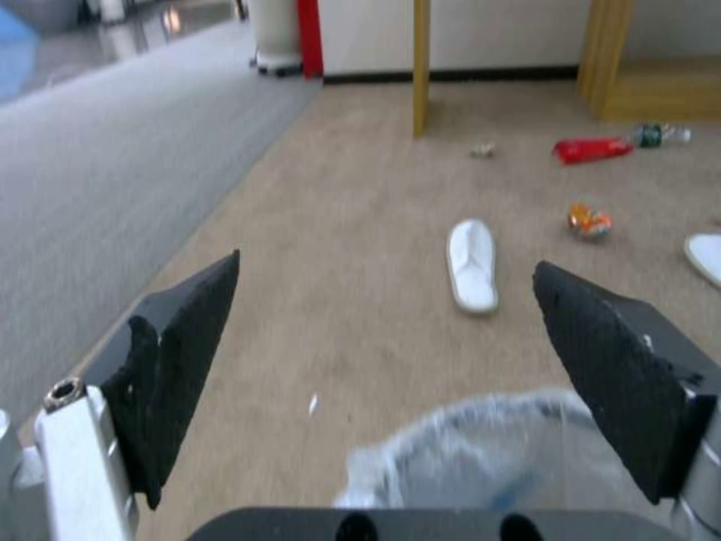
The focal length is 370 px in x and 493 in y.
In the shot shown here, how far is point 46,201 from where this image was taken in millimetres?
1250

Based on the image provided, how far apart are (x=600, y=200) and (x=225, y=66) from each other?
2.497 metres

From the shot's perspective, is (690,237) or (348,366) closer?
(348,366)

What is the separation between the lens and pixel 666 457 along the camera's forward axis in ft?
0.256

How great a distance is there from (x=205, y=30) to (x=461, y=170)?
409.8 cm

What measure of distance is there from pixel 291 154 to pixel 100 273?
66.1cm

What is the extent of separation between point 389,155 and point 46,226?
109.0cm

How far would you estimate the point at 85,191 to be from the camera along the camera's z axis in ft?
4.202

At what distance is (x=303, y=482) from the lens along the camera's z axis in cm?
51.5

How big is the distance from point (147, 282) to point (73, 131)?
144.0cm

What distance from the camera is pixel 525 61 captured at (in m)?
1.686

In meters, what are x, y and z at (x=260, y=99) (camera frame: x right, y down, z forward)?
(-0.526, -0.669, 1.882)

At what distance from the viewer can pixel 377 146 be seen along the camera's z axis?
1.307m

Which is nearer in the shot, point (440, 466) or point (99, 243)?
point (440, 466)

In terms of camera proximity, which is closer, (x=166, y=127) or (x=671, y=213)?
(x=671, y=213)

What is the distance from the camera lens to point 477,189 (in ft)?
3.360

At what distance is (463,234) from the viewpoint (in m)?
0.823

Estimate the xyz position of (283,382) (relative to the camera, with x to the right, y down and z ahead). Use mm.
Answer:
(-137, 142, 631)

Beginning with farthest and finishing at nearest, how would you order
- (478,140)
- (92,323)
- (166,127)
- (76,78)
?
1. (76,78)
2. (166,127)
3. (478,140)
4. (92,323)

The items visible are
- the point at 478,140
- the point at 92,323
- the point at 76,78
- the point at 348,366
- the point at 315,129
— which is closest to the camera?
the point at 348,366

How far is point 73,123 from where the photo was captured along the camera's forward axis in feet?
6.228

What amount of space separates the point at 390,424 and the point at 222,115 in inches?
62.16

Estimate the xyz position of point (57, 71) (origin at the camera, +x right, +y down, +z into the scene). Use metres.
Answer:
(-2.627, -1.298, 3.097)
